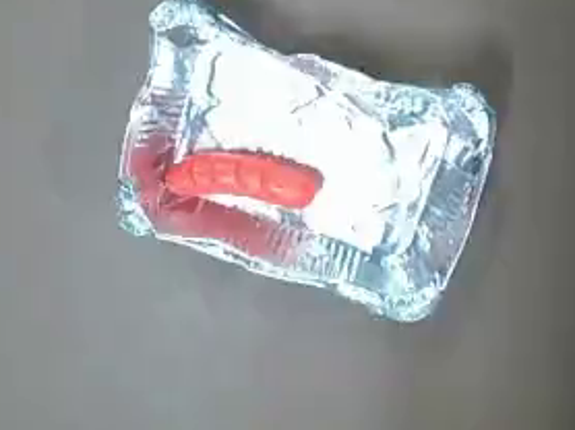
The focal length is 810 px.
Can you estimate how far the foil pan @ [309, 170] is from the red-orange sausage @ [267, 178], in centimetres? That's roughly 2.8 centimetres.
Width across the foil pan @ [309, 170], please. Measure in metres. Probably around 0.142 metres.
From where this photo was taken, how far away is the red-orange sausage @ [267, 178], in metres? 0.533 metres.
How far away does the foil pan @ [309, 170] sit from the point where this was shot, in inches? 21.1 inches, roughly.
